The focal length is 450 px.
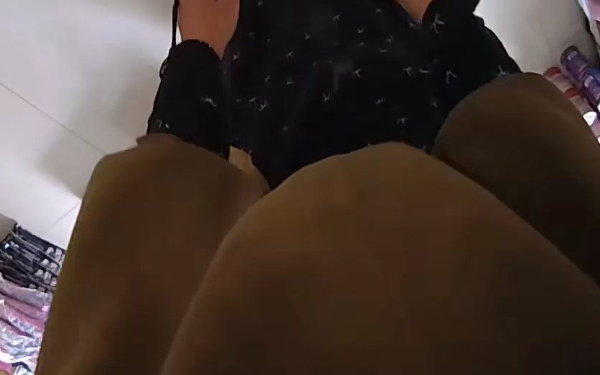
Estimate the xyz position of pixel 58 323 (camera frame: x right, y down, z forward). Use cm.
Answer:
(-14.6, 9.1, 24.2)

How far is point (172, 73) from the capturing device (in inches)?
16.55

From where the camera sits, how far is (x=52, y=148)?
1079mm

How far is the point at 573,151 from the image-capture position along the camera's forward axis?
23.4 cm

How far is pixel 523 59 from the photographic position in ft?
3.674

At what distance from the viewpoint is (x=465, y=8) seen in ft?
1.224

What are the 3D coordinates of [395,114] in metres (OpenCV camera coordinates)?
(0.136, -0.100, 0.618)

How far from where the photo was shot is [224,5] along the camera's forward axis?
1.400 ft

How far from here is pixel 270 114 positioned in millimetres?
678

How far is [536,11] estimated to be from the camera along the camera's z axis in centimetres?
98.6

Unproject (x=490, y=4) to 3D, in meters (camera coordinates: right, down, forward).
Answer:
(0.503, -0.436, 0.994)

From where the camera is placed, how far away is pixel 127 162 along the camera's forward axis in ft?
1.172
